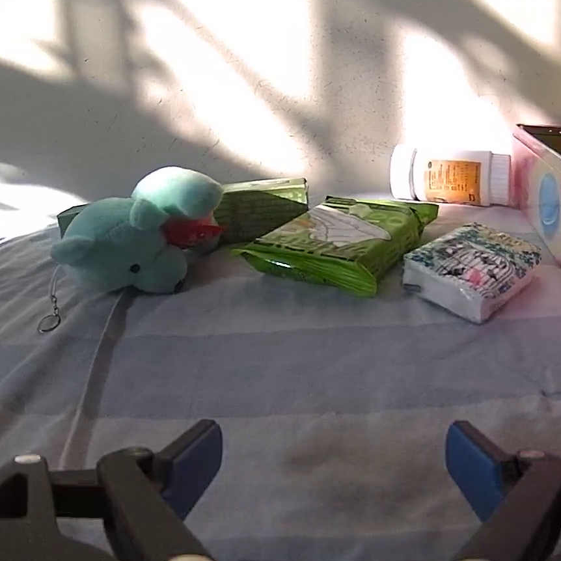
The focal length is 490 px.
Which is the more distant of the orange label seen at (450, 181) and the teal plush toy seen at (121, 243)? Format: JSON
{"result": "orange label"}
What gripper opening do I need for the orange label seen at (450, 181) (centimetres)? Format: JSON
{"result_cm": 4.7}
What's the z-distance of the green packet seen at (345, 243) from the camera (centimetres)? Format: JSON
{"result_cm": 27.7}
